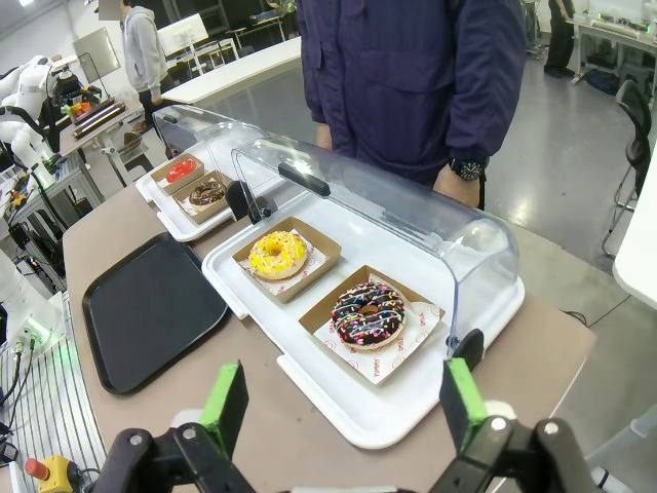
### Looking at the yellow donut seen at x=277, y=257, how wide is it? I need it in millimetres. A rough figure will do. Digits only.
88

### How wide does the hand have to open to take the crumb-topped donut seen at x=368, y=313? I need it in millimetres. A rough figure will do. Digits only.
91

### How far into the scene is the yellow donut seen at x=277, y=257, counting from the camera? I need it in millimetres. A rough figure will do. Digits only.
565

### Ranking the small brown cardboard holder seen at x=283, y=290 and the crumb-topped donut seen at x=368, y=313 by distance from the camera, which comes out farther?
small brown cardboard holder

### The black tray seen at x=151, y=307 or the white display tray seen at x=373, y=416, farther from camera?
black tray

